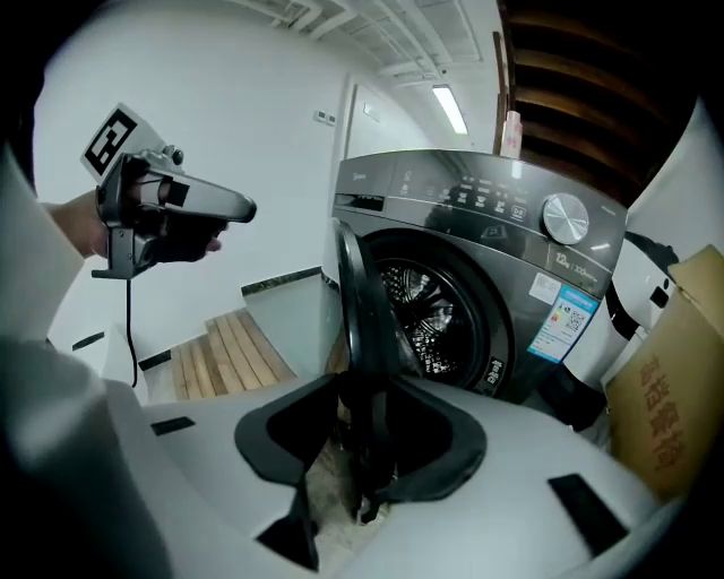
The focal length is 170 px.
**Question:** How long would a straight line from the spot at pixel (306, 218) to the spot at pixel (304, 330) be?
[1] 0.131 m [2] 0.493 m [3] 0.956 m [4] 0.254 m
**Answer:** [3]

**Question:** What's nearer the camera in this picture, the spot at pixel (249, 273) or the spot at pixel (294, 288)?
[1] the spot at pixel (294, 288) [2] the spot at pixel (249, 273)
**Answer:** [2]

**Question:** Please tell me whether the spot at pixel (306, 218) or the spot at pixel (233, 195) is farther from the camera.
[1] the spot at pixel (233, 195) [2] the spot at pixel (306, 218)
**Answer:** [2]

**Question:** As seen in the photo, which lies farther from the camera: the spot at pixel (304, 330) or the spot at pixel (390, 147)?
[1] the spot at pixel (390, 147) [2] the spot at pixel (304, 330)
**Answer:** [1]

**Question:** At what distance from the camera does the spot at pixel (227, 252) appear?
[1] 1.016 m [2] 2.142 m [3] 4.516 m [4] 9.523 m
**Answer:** [1]

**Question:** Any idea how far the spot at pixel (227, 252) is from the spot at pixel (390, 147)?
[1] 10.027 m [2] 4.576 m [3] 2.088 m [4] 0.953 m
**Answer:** [3]

